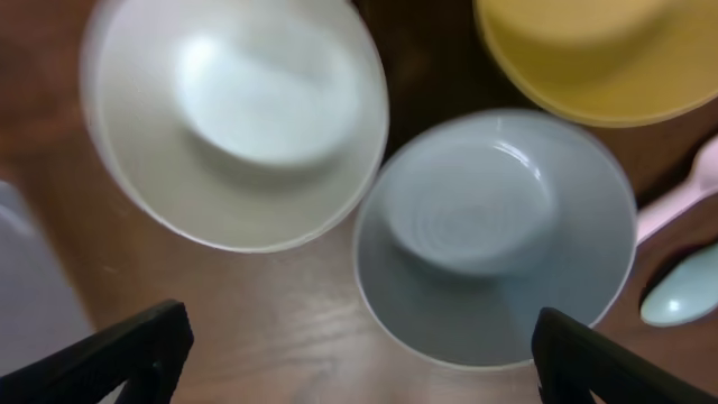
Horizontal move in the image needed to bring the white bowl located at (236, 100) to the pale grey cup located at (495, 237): right.
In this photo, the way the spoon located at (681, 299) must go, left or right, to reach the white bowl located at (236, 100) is left.
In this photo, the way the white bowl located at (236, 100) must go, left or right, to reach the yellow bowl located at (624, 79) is right.
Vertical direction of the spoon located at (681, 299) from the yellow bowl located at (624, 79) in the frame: down
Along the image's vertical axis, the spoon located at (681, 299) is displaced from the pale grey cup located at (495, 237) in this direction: down.
